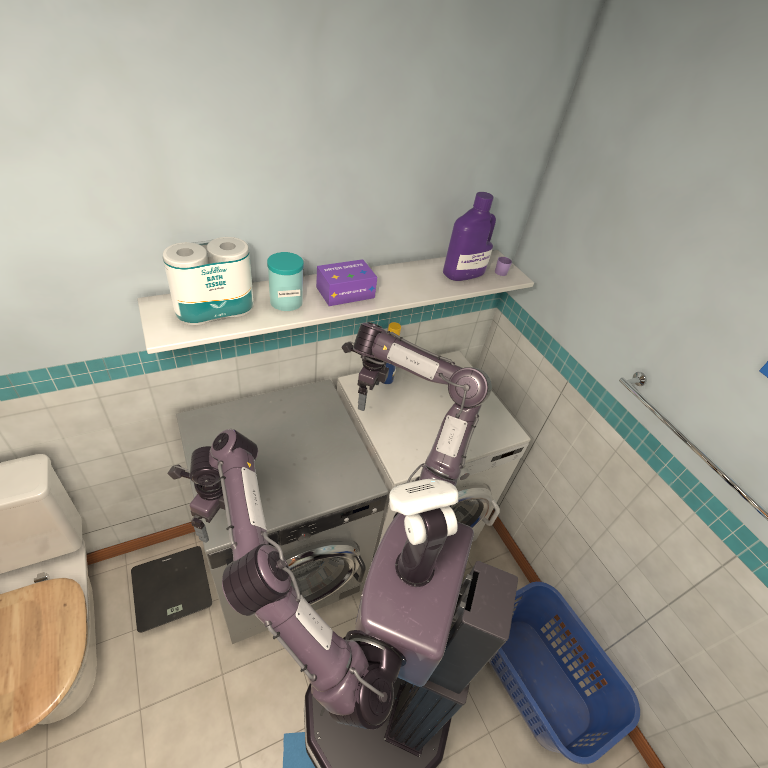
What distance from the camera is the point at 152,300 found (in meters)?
1.405

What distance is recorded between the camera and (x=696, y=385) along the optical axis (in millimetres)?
1385

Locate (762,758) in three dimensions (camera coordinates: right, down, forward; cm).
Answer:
(113.9, 112.7, 144.7)

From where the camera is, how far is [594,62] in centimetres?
145.7

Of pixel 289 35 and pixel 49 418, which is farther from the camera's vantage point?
pixel 49 418

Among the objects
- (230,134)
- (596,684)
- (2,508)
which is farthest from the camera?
(596,684)

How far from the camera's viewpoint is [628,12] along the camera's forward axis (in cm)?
133.2

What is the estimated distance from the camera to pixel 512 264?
1.823 m

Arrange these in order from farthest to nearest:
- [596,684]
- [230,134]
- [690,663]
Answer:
[596,684]
[690,663]
[230,134]

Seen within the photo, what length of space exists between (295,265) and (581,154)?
1.006 m

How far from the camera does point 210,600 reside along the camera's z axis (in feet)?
6.861

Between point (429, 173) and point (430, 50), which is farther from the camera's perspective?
point (429, 173)

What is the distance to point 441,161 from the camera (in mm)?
1522

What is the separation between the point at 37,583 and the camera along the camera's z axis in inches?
65.08

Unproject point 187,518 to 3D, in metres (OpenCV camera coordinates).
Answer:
(-0.918, 0.628, 2.245)

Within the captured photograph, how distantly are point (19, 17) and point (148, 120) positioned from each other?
0.265m

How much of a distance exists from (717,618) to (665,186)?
1.305 metres

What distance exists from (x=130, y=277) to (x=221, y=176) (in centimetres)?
38.8

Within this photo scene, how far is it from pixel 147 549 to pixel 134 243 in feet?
5.067

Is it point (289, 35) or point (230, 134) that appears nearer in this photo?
point (289, 35)

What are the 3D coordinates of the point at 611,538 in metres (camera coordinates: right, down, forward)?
(0.858, 0.582, 1.812)

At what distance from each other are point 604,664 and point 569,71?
7.007ft

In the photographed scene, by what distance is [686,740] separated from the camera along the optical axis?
5.559ft
